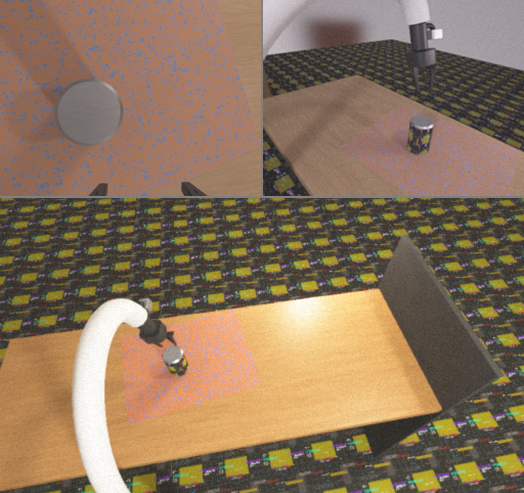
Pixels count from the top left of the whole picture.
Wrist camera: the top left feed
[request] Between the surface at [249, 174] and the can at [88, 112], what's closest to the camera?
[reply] The can at [88, 112], by the look of it.
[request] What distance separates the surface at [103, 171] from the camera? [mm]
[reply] Its depth is about 347 millimetres.
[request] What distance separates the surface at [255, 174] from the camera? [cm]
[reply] 40.4 centimetres.
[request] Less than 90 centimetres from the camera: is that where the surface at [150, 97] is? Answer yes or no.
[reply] yes
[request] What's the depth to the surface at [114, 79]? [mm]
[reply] That's 357 millimetres.
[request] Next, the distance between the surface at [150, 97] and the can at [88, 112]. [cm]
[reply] About 15.2 centimetres apart.
